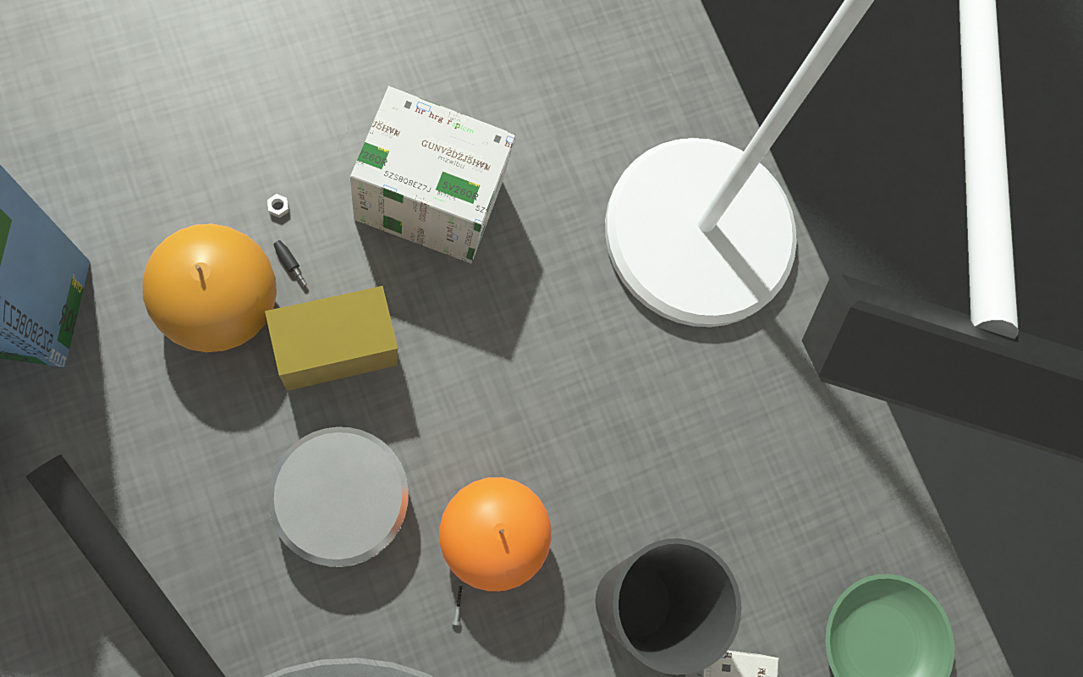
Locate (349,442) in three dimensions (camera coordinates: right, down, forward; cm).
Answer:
(-11.9, 6.4, 64.5)

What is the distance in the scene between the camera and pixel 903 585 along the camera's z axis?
0.69 m

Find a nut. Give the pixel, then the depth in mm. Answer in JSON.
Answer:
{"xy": [275, 200], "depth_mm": 704}

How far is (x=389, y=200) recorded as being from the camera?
65.4cm

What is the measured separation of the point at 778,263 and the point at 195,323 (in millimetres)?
392

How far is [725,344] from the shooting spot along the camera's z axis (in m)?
0.73

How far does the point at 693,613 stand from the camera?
0.64 meters

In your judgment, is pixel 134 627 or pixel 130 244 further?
pixel 130 244

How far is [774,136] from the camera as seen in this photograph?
62.1 centimetres

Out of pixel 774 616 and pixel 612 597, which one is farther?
pixel 774 616

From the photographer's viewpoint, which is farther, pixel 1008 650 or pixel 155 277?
pixel 1008 650

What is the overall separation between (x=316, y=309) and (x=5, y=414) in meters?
0.21

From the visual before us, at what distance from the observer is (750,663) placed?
2.123 ft

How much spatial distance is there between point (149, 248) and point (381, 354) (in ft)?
0.59

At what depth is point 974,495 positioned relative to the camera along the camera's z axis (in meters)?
1.59

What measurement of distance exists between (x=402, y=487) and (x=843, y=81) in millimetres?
1333

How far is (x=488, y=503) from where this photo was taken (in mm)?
624

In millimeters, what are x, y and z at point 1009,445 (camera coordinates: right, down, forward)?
(728, 166, 1621)

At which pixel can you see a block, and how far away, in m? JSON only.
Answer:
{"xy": [332, 338], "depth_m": 0.639}
